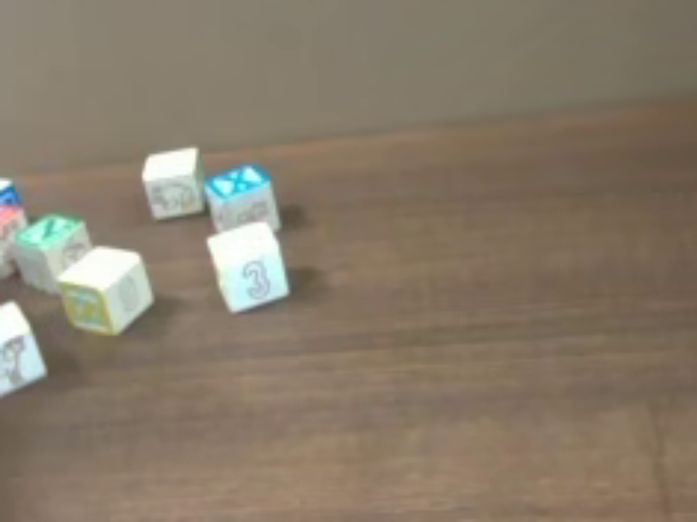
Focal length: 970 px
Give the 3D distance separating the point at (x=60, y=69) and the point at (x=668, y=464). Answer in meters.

0.463 meters.

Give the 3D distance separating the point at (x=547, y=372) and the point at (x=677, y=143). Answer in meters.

0.223 meters.

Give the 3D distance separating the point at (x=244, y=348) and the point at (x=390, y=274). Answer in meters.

0.084 meters.

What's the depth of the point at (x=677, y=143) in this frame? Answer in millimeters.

558 millimeters.

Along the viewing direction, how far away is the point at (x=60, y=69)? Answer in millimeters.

635 millimeters.

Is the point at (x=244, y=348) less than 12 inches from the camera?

No.

